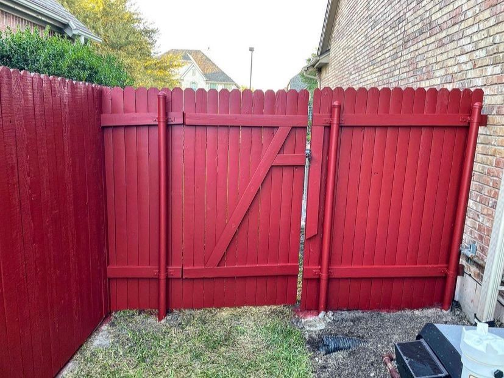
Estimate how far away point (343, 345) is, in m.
2.76
